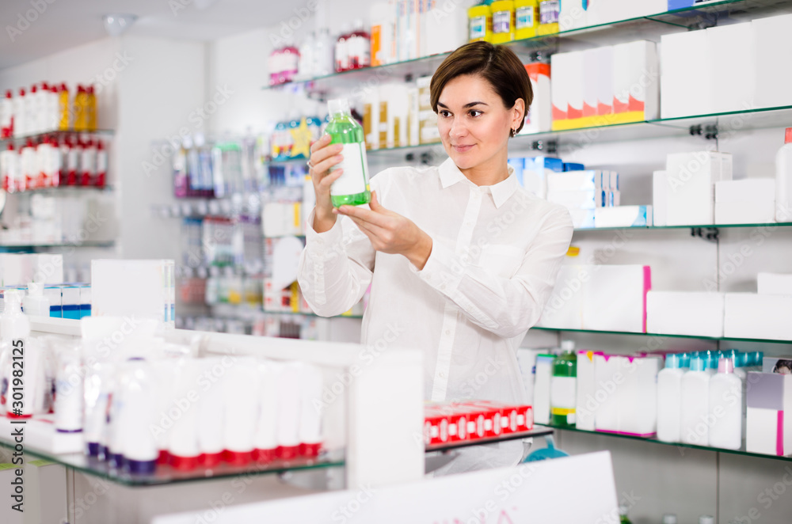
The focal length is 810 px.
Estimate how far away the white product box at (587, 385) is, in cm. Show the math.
Edges: (586, 350), (585, 430)
True size ≈ 29.9 cm
Apparent size = √((586 - 585)² + (430 - 350)²) = 80 px
Distance = focal length × true size / apparent size = 810 × 29.9 / 80 = 302.7 cm
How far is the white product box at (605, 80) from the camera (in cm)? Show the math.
Edges: (604, 46), (604, 124)
True size ≈ 28.4 cm
Apparent size = 124 - 46 = 78 px
Distance = focal length × true size / apparent size = 810 × 28.4 / 78 = 294.9 cm
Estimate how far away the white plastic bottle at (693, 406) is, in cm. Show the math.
Edges: (697, 356), (695, 445)
True size ≈ 29.6 cm
Apparent size = √((697 - 695)² + (445 - 356)²) = 89 px
Distance = focal length × true size / apparent size = 810 × 29.6 / 89 = 269.4 cm
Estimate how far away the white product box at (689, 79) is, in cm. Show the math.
Edges: (683, 32), (685, 116)
True size ≈ 28.9 cm
Apparent size = √((685 - 683)² + (116 - 32)²) = 84 px
Distance = focal length × true size / apparent size = 810 × 28.9 / 84 = 278.7 cm
